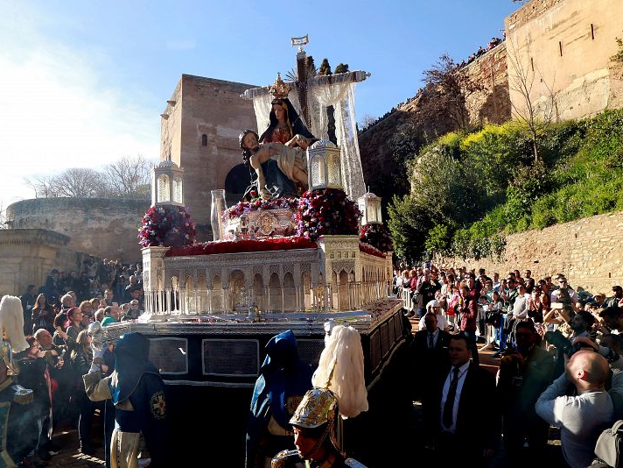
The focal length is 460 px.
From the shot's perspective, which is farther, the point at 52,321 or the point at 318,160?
the point at 52,321

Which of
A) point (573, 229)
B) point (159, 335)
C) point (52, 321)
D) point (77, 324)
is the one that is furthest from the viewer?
point (573, 229)

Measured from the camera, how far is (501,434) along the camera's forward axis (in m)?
6.08

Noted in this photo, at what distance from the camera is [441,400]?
12.9 ft

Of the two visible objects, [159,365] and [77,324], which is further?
[77,324]

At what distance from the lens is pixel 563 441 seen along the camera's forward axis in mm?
3159

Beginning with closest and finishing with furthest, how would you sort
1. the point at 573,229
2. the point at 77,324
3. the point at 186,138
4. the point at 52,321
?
the point at 77,324 → the point at 52,321 → the point at 573,229 → the point at 186,138

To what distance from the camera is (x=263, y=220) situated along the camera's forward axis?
28.2ft

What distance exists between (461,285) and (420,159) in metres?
18.5

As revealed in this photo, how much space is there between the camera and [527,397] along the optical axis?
4.52m

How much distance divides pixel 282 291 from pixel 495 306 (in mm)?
7563

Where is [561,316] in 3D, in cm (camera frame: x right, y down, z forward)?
(384, 127, 713)

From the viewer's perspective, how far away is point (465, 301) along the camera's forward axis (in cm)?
1070

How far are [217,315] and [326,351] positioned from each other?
3.83m

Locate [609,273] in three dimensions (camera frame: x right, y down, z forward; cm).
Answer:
(964, 129, 1508)

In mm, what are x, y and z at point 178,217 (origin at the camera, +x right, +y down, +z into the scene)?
(-2356, -287, 7989)

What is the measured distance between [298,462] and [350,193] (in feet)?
34.1

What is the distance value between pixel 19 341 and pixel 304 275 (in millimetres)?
3958

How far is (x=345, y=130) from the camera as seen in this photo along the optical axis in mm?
12234

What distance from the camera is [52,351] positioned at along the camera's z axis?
6.23 metres

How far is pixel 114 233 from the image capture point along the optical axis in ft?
83.2

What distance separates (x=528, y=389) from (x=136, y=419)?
3.68 m
